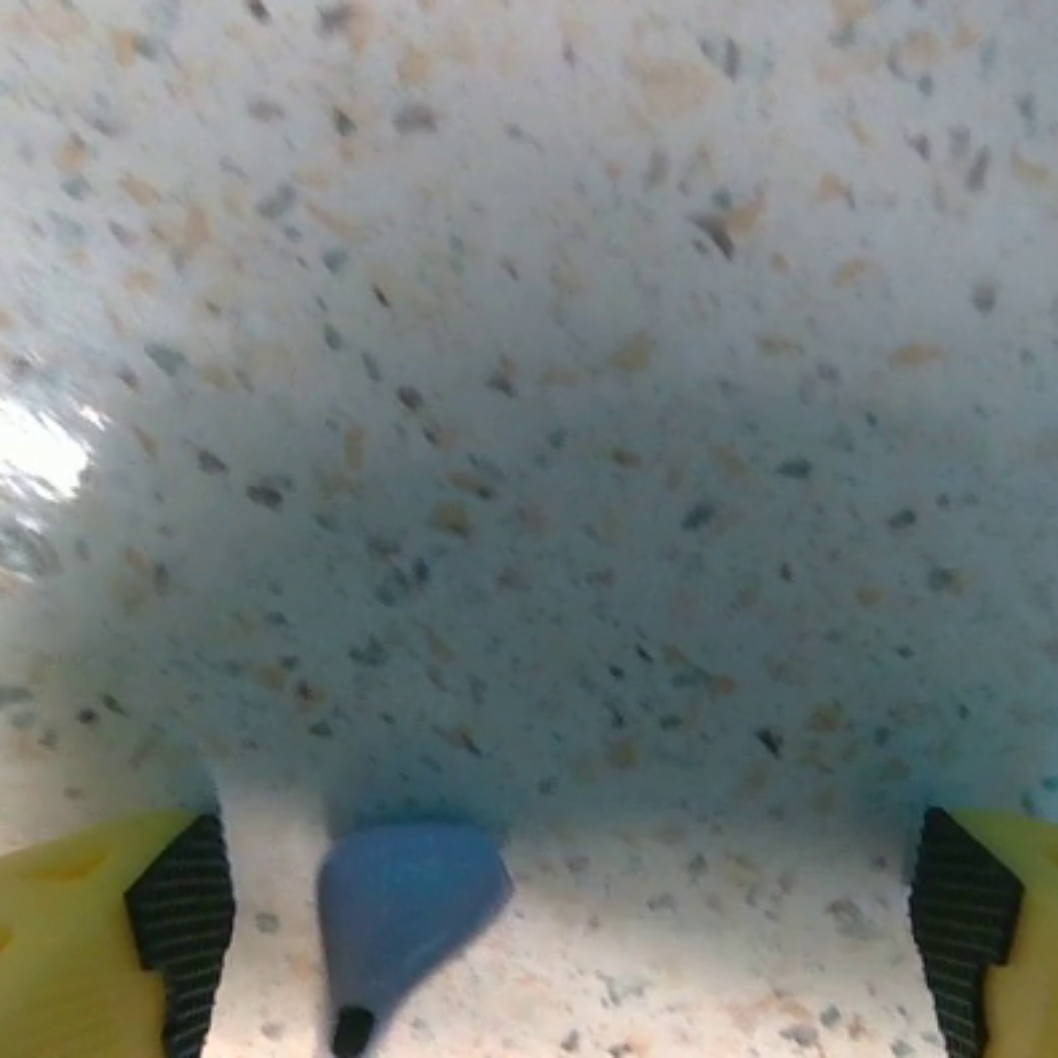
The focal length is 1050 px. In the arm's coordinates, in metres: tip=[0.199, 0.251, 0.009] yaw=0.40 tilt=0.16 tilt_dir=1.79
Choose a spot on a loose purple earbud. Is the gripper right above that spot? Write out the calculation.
Loose purple earbud: at (407, 899)
Going straight down, the gripper lands at: (569, 860)
Error right in the image ≈ -0.013 m
Error up in the image ≈ 0.002 m
Image right, in the arm's axes = (cos(yaw), sin(yaw)) = (cos(0.40), sin(0.40)) = (0.921, 0.389)
Image up, in the arm's axes = (-sin(yaw), cos(yaw)) = (-0.389, 0.921)
Move = error right × image right + error up × image up = -0.013 × (0.921, 0.389) + 0.002 × (-0.389, 0.921) = (-0.013, -0.003) m
Goal = tip + move = (0.199, 0.251) + (-0.013, -0.003) = (0.186, 0.248) m
Length of the move = √((-0.013)² + (-0.003)²) = 0.013 m
Lined up (within 0.02 m)? 0.013 < 0.02, so yes
